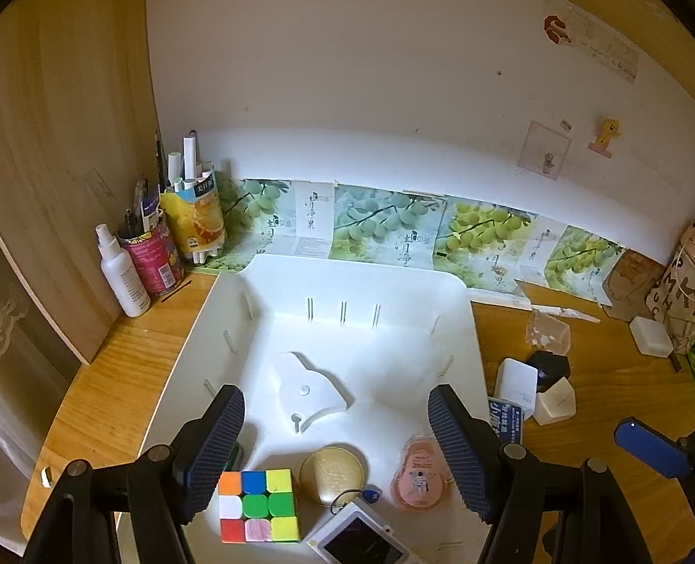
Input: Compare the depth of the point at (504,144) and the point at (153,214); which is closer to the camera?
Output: point at (153,214)
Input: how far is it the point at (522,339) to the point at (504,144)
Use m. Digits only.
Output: 0.257
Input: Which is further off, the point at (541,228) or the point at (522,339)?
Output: point at (541,228)
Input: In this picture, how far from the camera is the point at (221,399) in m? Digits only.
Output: 0.096
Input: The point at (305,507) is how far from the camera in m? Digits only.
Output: 0.203
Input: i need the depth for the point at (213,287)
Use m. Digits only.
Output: 0.269
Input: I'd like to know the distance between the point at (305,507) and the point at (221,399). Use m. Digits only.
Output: 0.179
